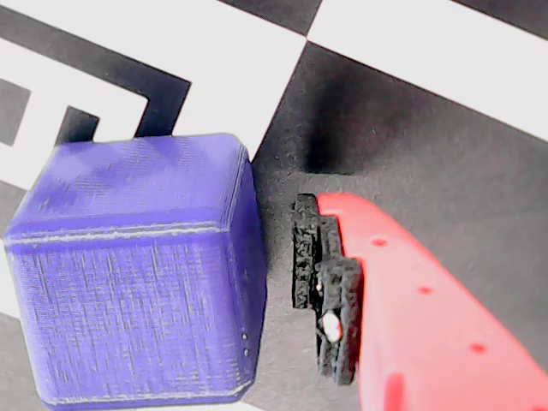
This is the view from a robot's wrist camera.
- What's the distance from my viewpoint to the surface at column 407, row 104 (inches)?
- 4 in
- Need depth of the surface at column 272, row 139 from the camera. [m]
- 0.10 m
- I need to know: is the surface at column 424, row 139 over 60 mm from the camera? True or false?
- True
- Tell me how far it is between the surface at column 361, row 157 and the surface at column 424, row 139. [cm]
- 1 cm
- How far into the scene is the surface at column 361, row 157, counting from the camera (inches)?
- 4 in
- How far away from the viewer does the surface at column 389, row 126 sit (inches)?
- 4 in
